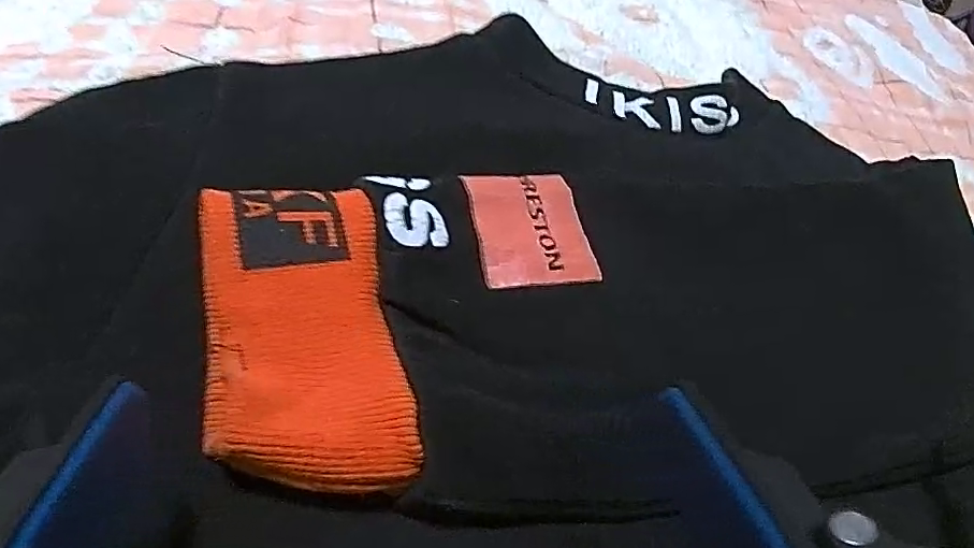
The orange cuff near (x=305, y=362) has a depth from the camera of 16.4 cm.
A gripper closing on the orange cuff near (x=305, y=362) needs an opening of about 5.0 cm.
